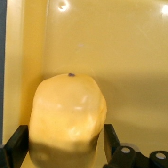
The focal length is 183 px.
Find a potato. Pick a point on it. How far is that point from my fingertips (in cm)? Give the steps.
Where the fingertips would meet: at (66, 140), depth ≈ 16.4 cm
Potato: at (67, 121), depth ≈ 12.6 cm
Ahead = object depth - fingertip depth = 12.6 - 16.4 = -3.8 cm
Right of the fingertips ≈ 0.3 cm
Down from the fingertips ≈ -2.8 cm
Straight-line distance = √(ahead² + right² + down²) = √((-3.8)² + 0.3² + (-2.8)²) = 4.7 cm
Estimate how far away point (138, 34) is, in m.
0.161
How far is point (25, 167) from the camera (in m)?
0.172
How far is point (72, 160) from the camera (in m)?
0.131
